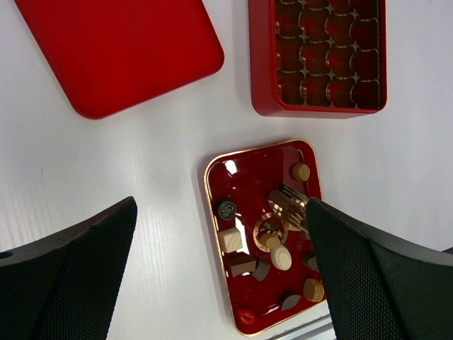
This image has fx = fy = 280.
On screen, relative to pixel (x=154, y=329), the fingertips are higher.
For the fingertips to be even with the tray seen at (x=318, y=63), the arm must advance 25.4 centimeters.
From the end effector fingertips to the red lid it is 24.6 centimeters.
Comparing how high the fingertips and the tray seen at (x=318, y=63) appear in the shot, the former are lower.
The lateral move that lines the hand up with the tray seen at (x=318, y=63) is 12.4 centimeters to the right.
